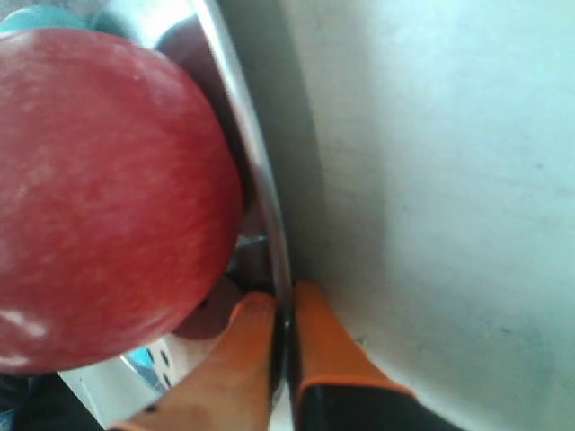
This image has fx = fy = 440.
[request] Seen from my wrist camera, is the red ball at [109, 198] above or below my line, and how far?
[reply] 1.6 inches up
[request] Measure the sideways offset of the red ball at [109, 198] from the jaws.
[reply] 1.3 inches to the left
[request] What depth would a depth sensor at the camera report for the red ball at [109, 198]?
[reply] 3.4 inches
